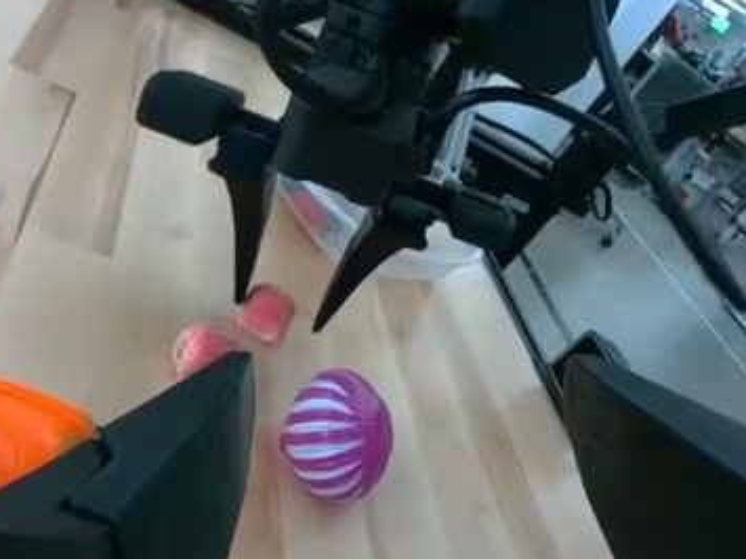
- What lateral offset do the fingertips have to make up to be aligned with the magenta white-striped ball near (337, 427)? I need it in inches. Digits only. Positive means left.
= 0.6
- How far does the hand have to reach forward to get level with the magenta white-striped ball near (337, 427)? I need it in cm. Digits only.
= 15.1
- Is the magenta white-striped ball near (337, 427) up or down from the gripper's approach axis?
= down
